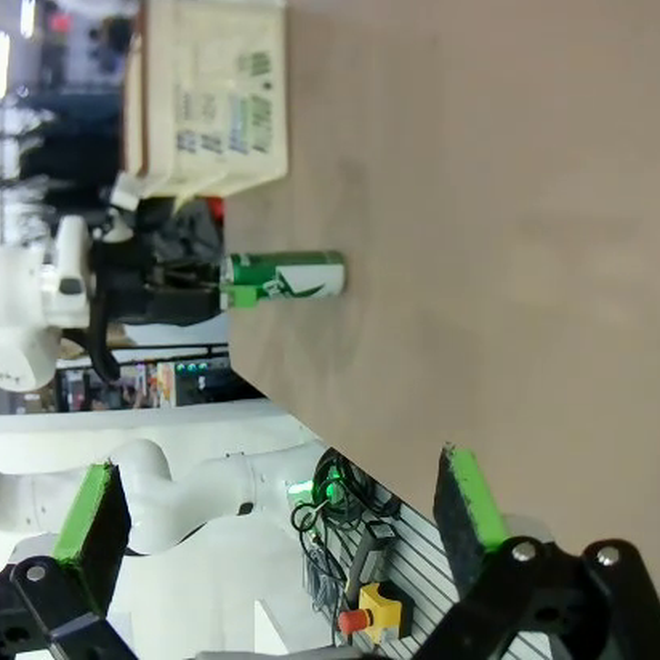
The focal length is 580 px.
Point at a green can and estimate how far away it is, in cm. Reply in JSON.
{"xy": [279, 274], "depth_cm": 62.5}
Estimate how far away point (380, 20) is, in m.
0.542
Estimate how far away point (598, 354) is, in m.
0.310
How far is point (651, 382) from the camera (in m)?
0.269
